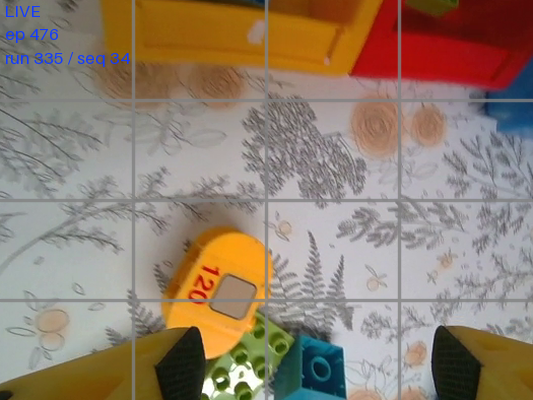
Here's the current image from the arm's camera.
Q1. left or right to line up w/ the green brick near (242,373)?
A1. left

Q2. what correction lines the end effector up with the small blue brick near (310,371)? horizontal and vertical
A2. 0.1 in to the left and 4.4 in down

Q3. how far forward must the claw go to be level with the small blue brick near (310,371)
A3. around 3.5 in

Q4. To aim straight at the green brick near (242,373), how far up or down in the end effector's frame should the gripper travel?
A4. 4.2 in down

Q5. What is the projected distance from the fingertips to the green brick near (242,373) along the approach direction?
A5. around 3.3 in

